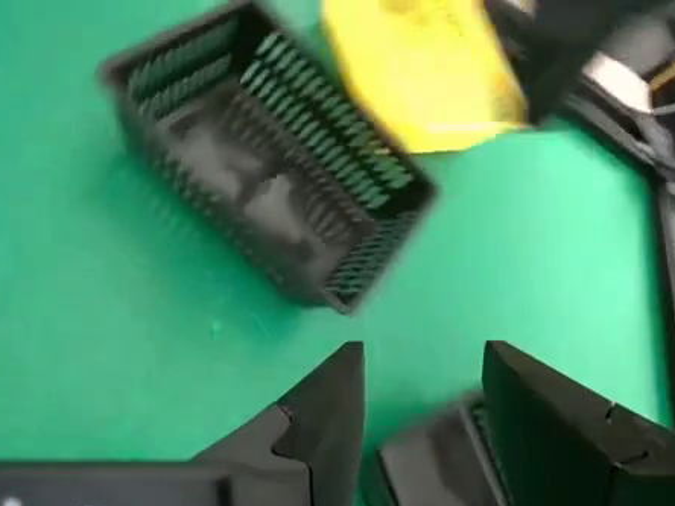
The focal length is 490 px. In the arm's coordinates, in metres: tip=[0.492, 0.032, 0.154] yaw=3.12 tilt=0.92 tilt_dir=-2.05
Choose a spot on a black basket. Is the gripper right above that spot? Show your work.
Black basket: at (260, 142)
Going straight down, the gripper lands at: (230, 435)
Gap right in the picture ≈ -0.007 m (measured parallel to the ground, though from here the point appears right of the landing spot)
Gap up in the picture ≈ 0.166 m
Picture right, in the arm's axes = (cos(yaw), sin(yaw)) = (cos(3.12), sin(3.12)) = (-1.000, 0.022)
Picture up, in the arm's axes = (-sin(yaw), cos(yaw)) = (-0.022, -1.000)
Move = gap right × picture right + gap up × picture up = -0.007 × (-1.000, 0.022) + 0.166 × (-0.022, -1.000) = (0.003, -0.166) m
New position = tip + move = (0.492, 0.032) + (0.003, -0.166) = (0.495, -0.134) m
Length of the move = √(0.003² + (-0.166)²) = 0.166 m
Lined up (within 0.02 m)? 0.166 ≥ 0.02, so no
